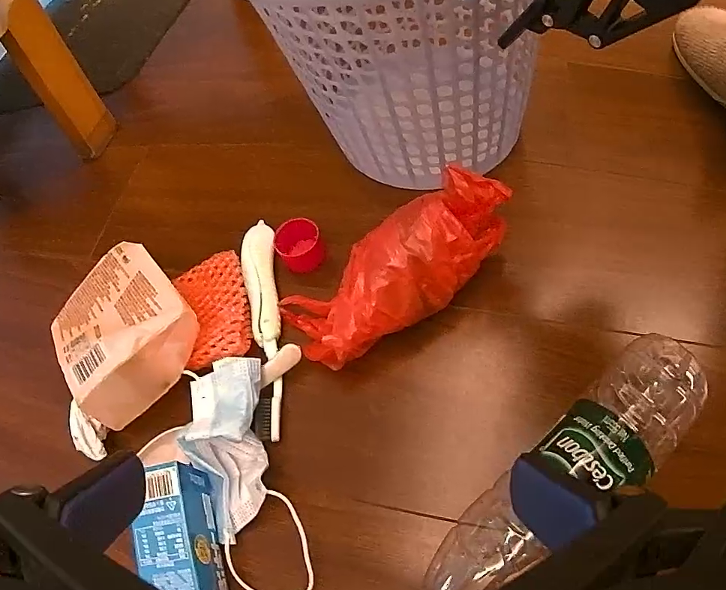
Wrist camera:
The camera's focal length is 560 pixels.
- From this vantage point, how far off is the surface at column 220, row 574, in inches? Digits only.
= 12.5
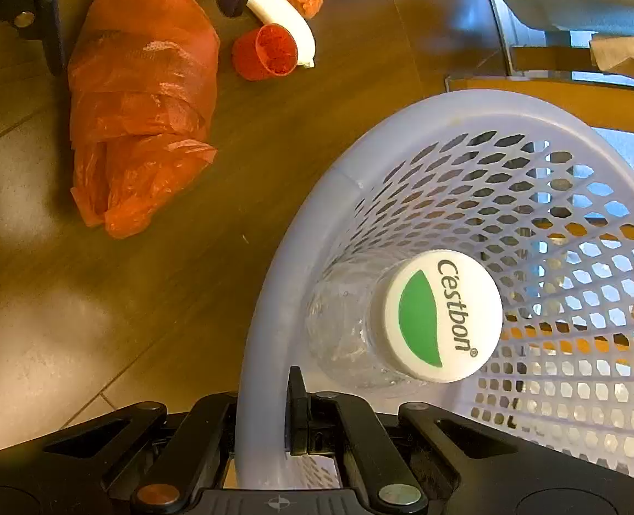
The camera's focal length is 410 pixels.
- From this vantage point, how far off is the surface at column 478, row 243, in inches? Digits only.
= 7.9
